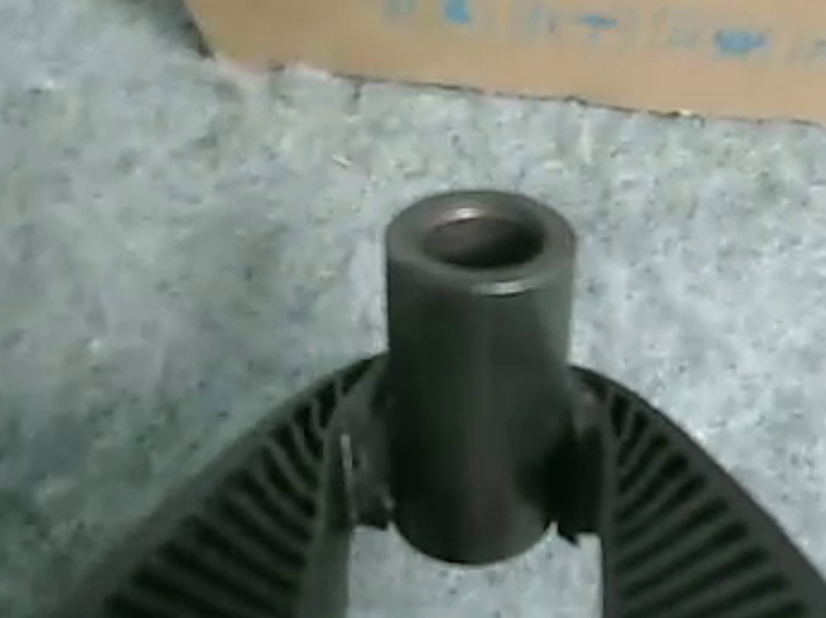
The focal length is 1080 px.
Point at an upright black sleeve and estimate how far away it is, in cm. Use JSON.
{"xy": [475, 329], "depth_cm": 10.3}
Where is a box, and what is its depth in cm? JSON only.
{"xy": [676, 10], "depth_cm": 16.3}
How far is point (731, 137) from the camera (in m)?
0.190
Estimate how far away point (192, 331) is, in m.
0.175
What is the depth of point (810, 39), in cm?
16.6
